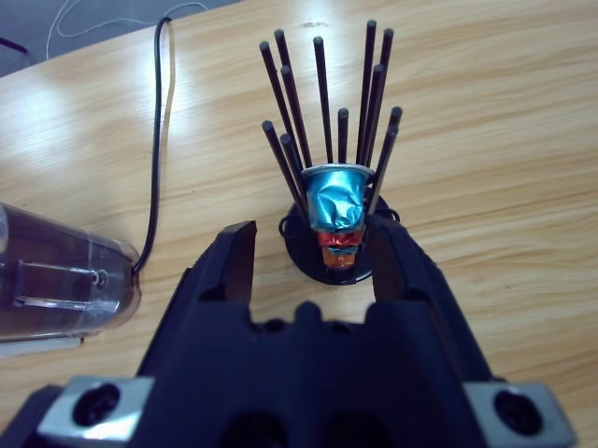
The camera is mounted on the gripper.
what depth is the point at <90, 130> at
14.2 inches
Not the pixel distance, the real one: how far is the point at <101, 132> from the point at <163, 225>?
6.6 inches
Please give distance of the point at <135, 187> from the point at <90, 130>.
4.7 inches
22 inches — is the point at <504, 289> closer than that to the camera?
Yes
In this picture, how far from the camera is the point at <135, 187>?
13.0 inches
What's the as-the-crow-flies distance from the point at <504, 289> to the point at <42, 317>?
15.0 inches
